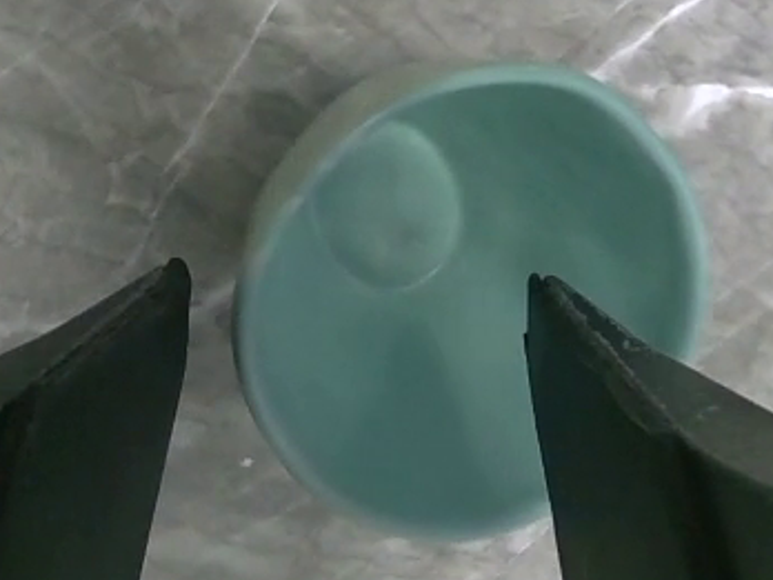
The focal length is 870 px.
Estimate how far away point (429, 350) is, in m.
0.201
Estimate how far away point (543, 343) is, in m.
0.133
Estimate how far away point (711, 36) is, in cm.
22.4
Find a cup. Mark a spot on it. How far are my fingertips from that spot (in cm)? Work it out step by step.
Where the fingertips would meet: pixel (355, 291), depth ≈ 14.9 cm
Cup: pixel (472, 294), depth ≈ 20.8 cm
Ahead = object depth - fingertip depth = 20.8 - 14.9 = 5.9 cm
Right of the fingertips ≈ 2.5 cm
Down from the fingertips ≈ 0.8 cm
Distance = √(ahead² + right² + down²) = √(5.9² + 2.5² + 0.8²) = 6.5 cm
